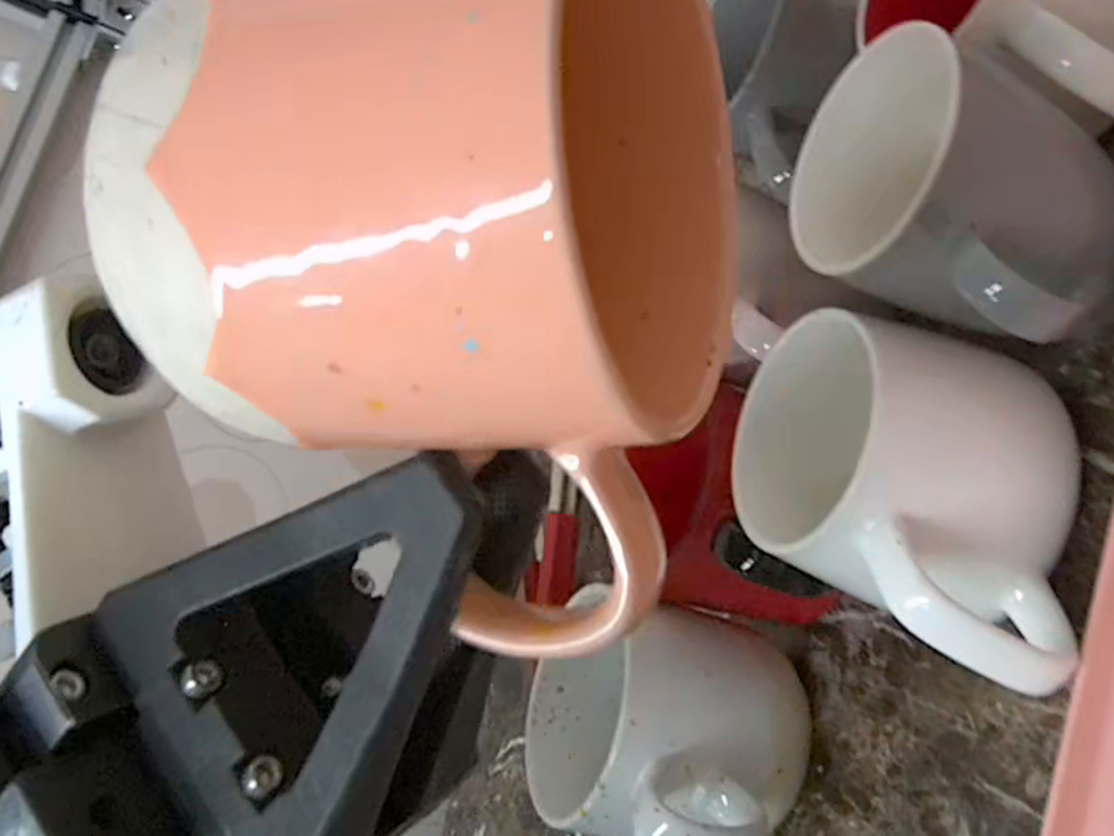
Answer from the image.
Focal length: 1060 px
(1) Seen from behind a backlit sign showing this photo, does the orange mug located at (409, 131) appear to the left or right of the white mug located at (912, 470)?
1. left
2. right
Solution: 2.
(2) Someone ordered these by distance from the lens, farthest first: the orange mug located at (409, 131), then the grey mug located at (963, 209). Is that correct or wrong?
1. wrong
2. correct
Solution: 1.
(3) Which side edge of the image is the grey mug located at (963, 209) not close to, right or left?
1. left
2. right
Solution: 1.
(4) Starting a slow downward pan at the top of the picture, which would a viewer see before the other: the white mug located at (912, 470) or the orange mug located at (409, 131)?
1. the white mug
2. the orange mug
Solution: 2.
(5) If the camera were focused on the grey mug located at (963, 209), would switching to the orange mug located at (409, 131) mean focusing nearer?
1. yes
2. no
Solution: 1.
(6) Which way, left or right, should the view swing so the shot moves off the white mug located at (912, 470) and onto the orange mug located at (409, 131)?
1. right
2. left
Solution: 2.
